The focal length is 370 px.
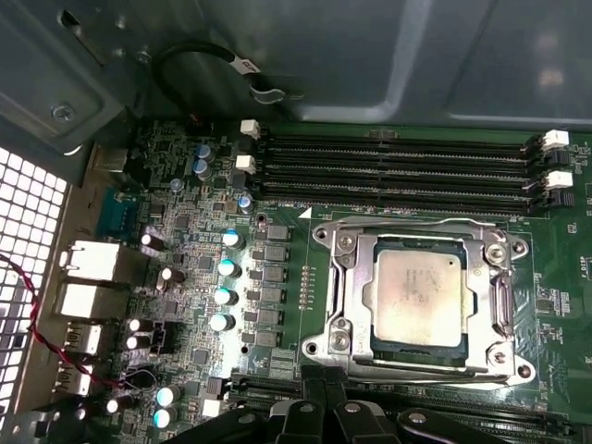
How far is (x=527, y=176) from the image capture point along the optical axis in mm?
179

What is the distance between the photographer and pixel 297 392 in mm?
160

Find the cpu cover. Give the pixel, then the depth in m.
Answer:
(356, 278), 0.173 m

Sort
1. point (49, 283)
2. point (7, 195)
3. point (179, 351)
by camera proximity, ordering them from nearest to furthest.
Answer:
point (7, 195), point (49, 283), point (179, 351)

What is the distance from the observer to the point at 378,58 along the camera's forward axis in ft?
0.516

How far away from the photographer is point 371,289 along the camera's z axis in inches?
6.69

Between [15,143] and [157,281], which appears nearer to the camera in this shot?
[15,143]

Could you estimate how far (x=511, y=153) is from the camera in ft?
0.596

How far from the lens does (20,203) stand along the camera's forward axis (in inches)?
5.65

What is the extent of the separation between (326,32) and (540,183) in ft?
0.386

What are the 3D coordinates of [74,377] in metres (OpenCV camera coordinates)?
(-0.102, 0.069, 0.166)

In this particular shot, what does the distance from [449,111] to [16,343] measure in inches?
8.70

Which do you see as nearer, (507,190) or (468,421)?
(468,421)

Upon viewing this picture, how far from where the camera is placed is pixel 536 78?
15.4cm

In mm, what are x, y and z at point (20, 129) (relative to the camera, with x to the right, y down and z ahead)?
(-105, -38, 139)

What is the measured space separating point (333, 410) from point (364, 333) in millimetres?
62

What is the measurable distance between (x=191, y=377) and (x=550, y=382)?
16.3 centimetres

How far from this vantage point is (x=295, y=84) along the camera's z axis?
18.1cm
